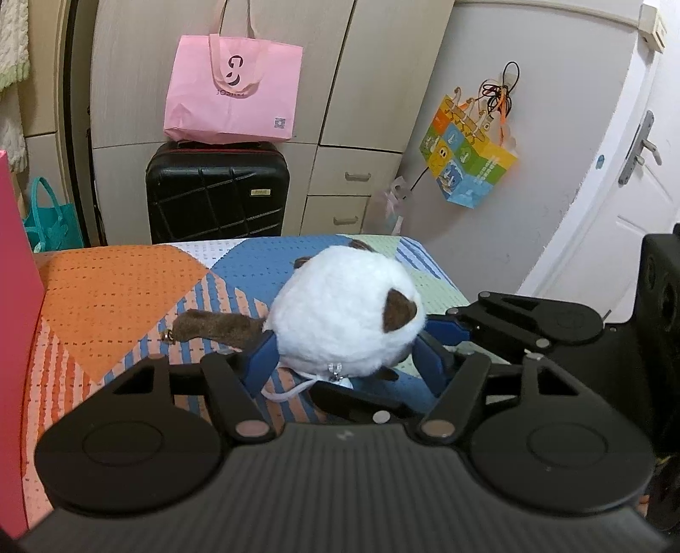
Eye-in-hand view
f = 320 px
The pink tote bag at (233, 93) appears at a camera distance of 24.8 inches.
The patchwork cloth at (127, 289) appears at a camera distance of 7.3 inches.
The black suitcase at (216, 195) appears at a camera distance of 26.8 inches.
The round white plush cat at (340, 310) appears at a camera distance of 5.6 inches.
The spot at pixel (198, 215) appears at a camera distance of 27.2 inches.
